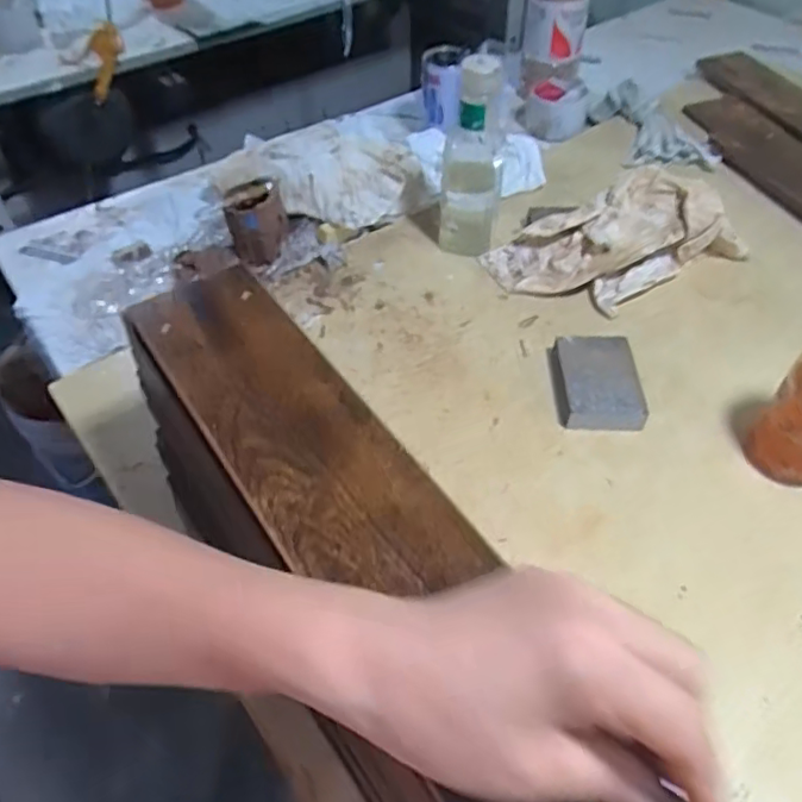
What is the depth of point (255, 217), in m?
0.720
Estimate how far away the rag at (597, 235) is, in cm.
71.5
